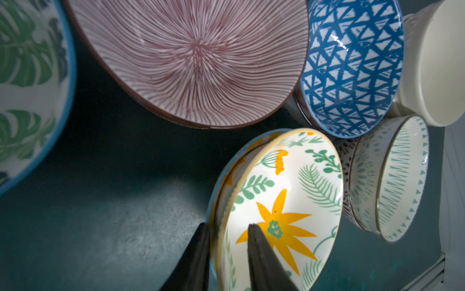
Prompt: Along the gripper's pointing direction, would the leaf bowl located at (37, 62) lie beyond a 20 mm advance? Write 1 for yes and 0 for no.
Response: 1

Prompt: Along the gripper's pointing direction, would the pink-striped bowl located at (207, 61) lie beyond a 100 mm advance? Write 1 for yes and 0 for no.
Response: 0

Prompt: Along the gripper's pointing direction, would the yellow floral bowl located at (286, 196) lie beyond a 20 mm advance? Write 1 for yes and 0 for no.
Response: 1

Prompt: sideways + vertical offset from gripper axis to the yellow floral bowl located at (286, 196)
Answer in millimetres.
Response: right 52 mm; down 22 mm

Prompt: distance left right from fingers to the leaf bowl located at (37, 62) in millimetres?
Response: left 110 mm

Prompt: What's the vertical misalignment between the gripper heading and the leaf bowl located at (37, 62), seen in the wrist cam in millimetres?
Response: up 84 mm

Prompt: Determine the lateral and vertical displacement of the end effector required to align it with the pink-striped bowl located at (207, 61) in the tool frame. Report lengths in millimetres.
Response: left 17 mm; up 83 mm

